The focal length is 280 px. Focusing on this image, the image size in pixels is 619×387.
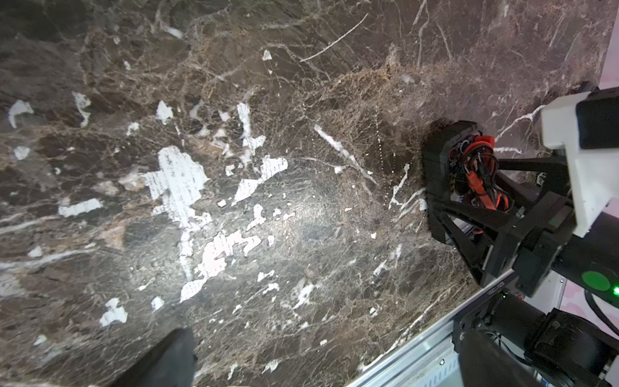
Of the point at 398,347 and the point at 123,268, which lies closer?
the point at 123,268

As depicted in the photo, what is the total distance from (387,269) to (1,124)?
0.30m

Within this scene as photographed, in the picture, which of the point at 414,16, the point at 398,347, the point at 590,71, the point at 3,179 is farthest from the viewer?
the point at 590,71

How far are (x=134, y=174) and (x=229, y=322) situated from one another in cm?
12.9

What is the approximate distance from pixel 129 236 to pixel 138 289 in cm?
3.6

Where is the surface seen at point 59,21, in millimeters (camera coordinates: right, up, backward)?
(-118, 77, -139)

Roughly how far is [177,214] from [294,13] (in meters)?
0.15

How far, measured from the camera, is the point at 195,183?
0.19 metres

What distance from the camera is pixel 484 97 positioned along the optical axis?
29.7 cm

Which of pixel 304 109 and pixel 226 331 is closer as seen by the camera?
pixel 304 109

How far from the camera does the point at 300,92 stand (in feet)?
0.66

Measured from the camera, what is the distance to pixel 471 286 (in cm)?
41.0

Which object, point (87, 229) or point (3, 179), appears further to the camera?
point (87, 229)

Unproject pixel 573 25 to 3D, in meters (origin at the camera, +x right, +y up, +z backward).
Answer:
(0.344, 0.206, -0.338)

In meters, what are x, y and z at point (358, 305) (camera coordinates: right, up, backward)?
(0.054, -0.112, -0.300)

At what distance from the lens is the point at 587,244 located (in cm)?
20.3

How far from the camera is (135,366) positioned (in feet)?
0.25

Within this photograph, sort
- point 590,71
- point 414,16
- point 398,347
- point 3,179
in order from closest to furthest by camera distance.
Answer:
point 3,179
point 414,16
point 398,347
point 590,71

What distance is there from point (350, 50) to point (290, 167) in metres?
0.10

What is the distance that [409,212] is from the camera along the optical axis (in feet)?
0.97

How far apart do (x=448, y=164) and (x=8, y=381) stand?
0.34 m

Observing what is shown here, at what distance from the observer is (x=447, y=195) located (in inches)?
10.67

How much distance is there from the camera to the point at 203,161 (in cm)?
18.7
